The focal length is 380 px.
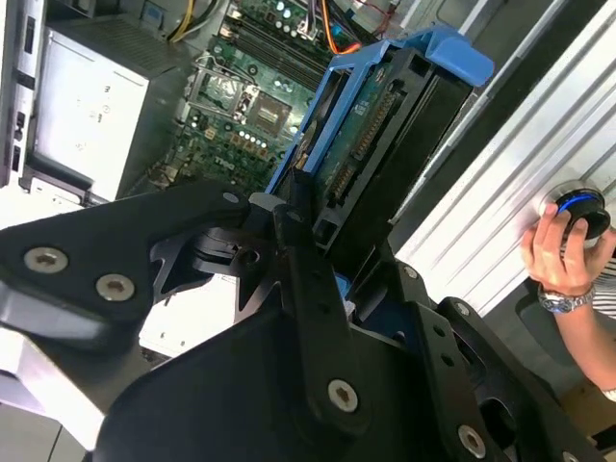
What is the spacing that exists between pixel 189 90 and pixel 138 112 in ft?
0.378

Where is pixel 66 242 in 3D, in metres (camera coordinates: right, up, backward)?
(-0.044, -0.002, -0.070)

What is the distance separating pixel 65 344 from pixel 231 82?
0.416m

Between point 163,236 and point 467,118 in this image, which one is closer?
point 163,236

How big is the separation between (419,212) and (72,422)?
30.7 centimetres

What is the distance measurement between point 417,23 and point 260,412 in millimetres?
444

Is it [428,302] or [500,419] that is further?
[428,302]

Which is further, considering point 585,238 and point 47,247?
point 585,238

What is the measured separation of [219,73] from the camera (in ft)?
1.366

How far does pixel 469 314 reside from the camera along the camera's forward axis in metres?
0.117

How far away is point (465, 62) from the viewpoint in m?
0.103

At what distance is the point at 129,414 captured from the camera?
5.4 centimetres

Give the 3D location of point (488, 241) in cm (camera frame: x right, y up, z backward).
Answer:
(26.4, -1.7, -55.2)

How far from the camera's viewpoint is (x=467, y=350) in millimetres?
107

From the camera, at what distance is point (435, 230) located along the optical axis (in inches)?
21.58

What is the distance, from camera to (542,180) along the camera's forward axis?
19.55 inches

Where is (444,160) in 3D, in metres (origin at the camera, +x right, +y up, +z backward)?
(0.113, 0.056, -0.311)

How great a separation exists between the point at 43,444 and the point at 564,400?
2469 millimetres

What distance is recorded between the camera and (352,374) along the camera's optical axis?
0.068 m

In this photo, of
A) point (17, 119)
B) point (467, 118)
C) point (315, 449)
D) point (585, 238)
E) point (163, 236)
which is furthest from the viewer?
point (585, 238)

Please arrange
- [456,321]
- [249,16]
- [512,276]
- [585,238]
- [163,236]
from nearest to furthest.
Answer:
1. [163,236]
2. [456,321]
3. [249,16]
4. [585,238]
5. [512,276]

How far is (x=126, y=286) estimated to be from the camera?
0.223ft
